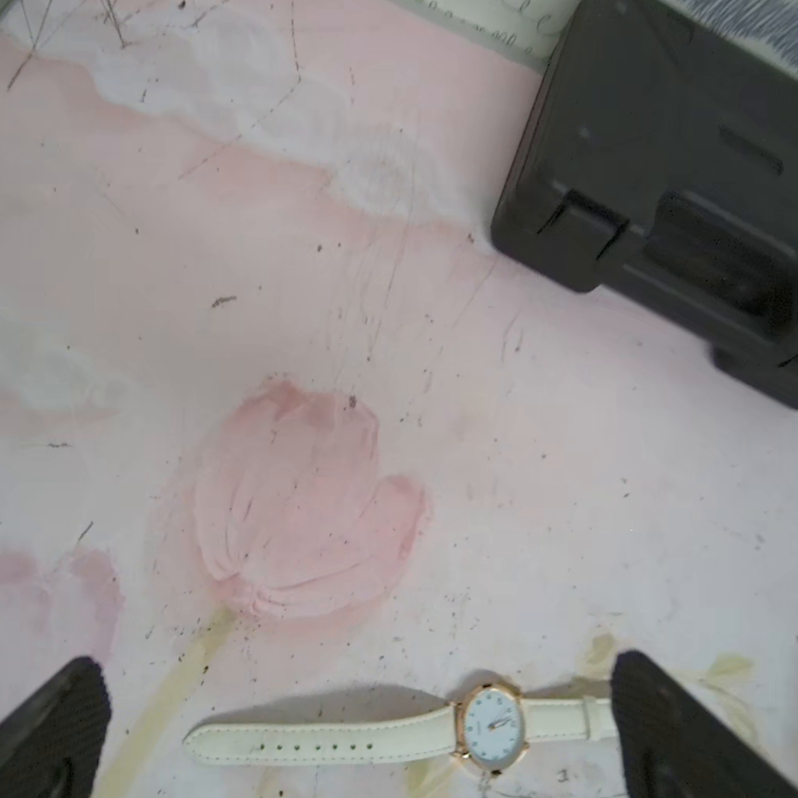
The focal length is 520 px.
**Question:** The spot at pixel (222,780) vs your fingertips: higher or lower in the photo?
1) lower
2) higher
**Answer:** 1) lower

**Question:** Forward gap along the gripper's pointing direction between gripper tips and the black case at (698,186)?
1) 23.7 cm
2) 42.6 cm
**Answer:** 1) 23.7 cm

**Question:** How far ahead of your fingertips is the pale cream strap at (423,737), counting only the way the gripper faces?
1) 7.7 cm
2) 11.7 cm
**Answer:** 1) 7.7 cm

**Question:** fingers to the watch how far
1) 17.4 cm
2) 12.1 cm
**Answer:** 1) 17.4 cm

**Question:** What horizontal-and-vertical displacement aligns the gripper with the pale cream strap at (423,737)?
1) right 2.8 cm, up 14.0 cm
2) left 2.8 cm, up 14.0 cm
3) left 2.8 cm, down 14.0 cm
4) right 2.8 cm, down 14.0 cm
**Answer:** 4) right 2.8 cm, down 14.0 cm

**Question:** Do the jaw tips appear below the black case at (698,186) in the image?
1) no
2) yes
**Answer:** 2) yes

